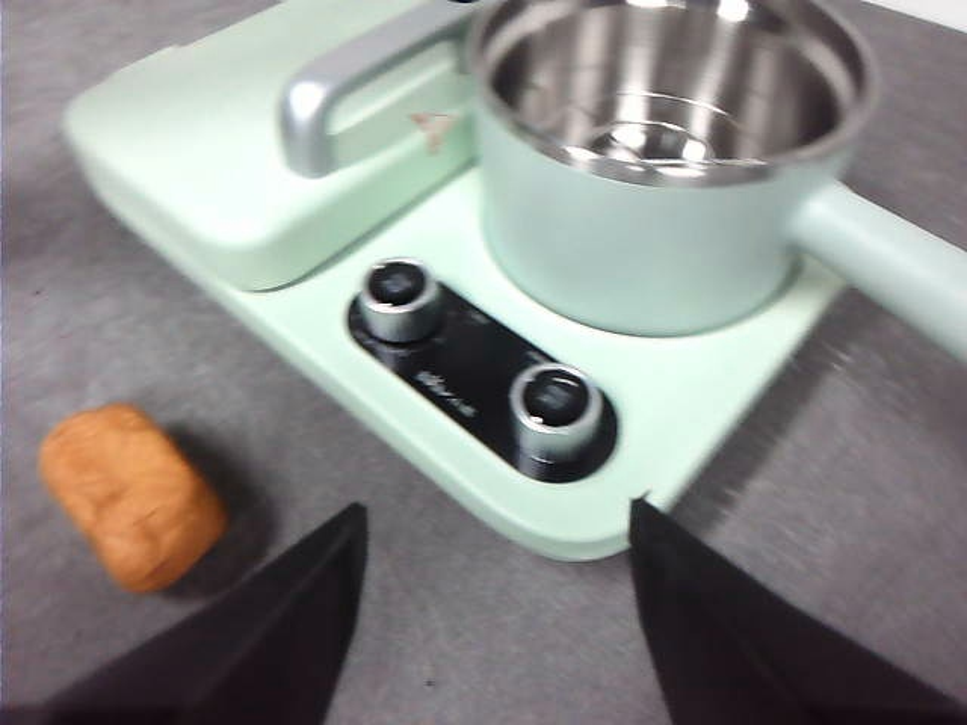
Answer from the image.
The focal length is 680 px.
The orange-brown potato at (132, 494) — how long is it? I need it in centimetres. 8 centimetres.
